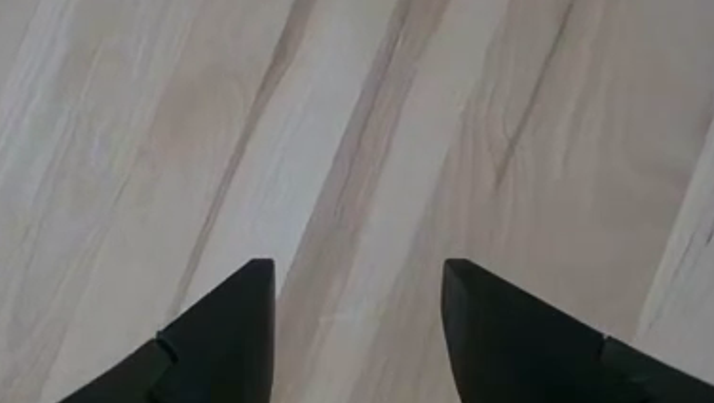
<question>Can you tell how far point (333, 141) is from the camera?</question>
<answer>28.2 cm.</answer>
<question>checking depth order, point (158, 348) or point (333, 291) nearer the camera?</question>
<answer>Point (158, 348).</answer>
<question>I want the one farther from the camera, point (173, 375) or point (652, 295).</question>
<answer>Point (652, 295).</answer>
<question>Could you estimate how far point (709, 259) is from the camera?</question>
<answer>25.3 cm.</answer>
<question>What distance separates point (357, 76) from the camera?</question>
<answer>28.3 cm.</answer>
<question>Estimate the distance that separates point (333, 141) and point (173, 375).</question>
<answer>22.3 cm.</answer>
